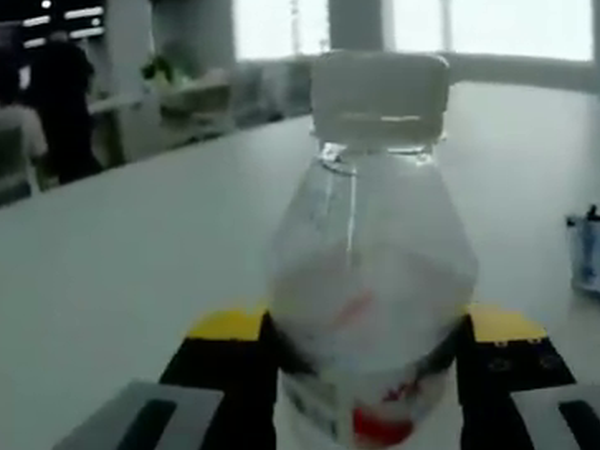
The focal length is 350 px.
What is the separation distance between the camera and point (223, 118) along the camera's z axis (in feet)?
8.200

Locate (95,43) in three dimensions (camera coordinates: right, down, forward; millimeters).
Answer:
(-3504, -2652, 4455)

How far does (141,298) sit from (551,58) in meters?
2.576

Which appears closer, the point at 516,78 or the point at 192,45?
the point at 516,78

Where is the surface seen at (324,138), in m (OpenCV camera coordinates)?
(0.005, -0.019, 0.076)

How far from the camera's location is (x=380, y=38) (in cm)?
264.7

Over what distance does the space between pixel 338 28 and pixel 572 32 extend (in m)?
2.125

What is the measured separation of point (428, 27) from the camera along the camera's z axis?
2318 millimetres

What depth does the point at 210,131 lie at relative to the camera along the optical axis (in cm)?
262.0

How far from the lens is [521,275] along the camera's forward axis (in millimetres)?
283

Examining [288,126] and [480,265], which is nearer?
[480,265]

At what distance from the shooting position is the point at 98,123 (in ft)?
8.729

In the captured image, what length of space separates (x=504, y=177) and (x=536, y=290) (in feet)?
0.972

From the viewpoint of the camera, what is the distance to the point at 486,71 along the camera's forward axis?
2.120m

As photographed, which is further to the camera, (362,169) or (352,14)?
(352,14)

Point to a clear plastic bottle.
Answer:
(372, 252)

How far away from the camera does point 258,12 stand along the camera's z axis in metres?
3.669

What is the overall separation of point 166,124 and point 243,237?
2.843 m
